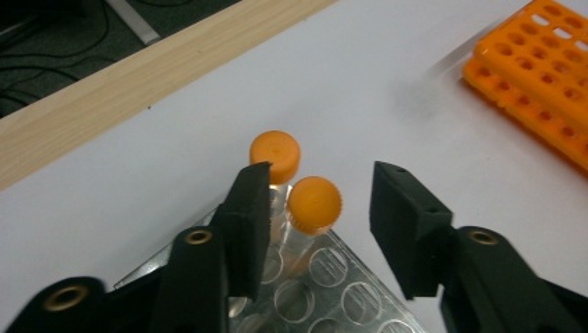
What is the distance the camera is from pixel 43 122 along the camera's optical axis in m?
0.297

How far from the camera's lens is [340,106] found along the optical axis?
11.54 inches

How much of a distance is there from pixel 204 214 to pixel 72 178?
4.60 inches

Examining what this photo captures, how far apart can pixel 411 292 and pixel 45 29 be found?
166.8cm

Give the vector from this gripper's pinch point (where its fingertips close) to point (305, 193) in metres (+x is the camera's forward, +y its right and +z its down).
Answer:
(0.001, -0.005, 0.003)

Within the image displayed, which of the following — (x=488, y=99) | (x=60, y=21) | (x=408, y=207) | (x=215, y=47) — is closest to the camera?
(x=408, y=207)

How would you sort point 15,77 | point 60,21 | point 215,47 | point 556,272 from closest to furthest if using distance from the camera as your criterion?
point 556,272
point 215,47
point 15,77
point 60,21

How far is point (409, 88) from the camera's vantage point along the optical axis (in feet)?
1.007

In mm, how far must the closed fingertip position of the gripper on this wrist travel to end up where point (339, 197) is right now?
9

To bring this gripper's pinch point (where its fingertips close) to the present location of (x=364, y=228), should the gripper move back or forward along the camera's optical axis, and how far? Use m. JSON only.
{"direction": "forward", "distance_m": 0.126}

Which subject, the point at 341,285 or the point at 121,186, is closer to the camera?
the point at 341,285

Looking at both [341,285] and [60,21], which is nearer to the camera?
[341,285]

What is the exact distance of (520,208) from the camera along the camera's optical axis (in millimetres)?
253

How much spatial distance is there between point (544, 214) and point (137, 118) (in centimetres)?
36.6

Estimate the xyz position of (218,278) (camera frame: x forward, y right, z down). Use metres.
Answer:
(0.056, -0.014, 0.021)

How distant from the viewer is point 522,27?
29.0 centimetres

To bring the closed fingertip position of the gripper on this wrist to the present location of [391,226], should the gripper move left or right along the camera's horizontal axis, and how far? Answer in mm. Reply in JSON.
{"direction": "right", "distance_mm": 19}

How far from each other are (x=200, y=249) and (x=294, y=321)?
0.325 feet

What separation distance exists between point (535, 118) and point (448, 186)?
0.105 meters

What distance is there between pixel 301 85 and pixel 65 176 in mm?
224

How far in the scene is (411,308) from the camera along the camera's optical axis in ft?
0.702

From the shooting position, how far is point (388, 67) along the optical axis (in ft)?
1.046

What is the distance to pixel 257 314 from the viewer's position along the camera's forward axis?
5.67 inches

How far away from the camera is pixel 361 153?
0.270 meters

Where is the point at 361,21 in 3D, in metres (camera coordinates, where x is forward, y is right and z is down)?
(0.349, 0.078, -0.169)

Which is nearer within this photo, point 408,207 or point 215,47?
point 408,207

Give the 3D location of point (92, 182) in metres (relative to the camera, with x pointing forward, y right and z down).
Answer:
(0.247, -0.167, 0.013)
